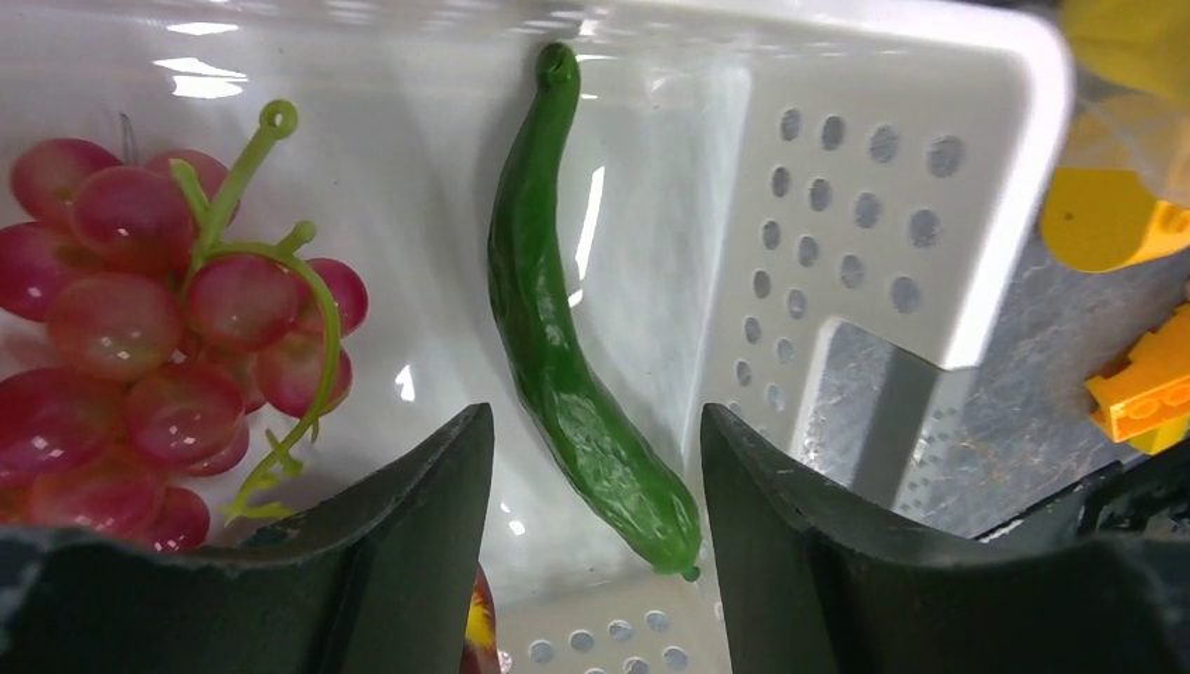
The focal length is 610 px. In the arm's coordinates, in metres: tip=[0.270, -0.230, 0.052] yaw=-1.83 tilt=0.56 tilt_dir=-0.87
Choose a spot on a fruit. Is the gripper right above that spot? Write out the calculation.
Fruit: pixel (59, 162)
Where the gripper would land: (577, 385)
Gap right in the picture ≈ -0.098 m
Gap up in the picture ≈ 0.062 m
Picture right, in the arm's axes = (cos(yaw), sin(yaw)) = (cos(-1.83), sin(-1.83)) = (-0.256, -0.967)
Picture up, in the arm's axes = (-sin(yaw), cos(yaw)) = (0.967, -0.256)
Move = gap right × picture right + gap up × picture up = -0.098 × (-0.256, -0.967) + 0.062 × (0.967, -0.256) = (0.085, 0.079) m
Target = tip + move = (0.270, -0.230) + (0.085, 0.079) = (0.355, -0.151) m
Distance to move = √(0.085² + 0.079²) = 0.116 m
Lined up (within 0.02 m)? 0.116 ≥ 0.02, so no
